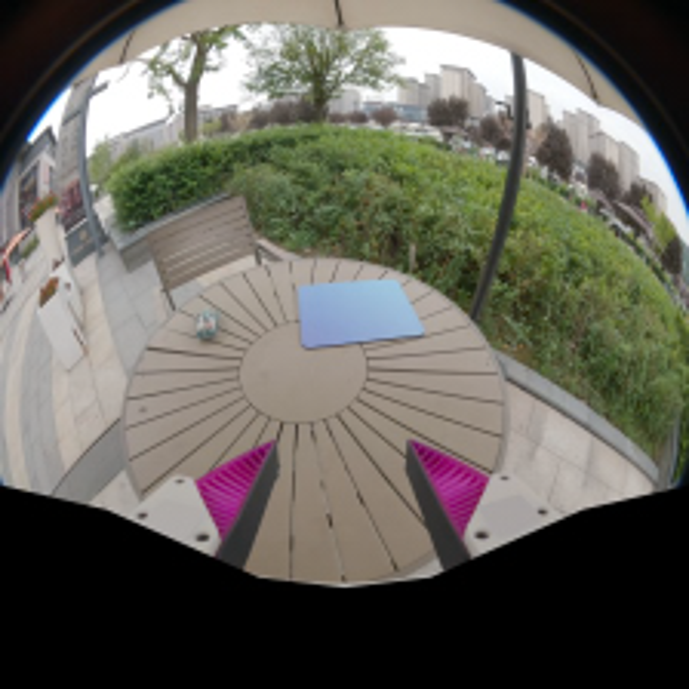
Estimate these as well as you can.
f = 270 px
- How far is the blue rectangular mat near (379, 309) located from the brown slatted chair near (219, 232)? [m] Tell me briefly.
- approx 0.855 m
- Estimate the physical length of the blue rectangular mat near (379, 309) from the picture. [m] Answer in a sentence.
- I'd guess 0.258 m.
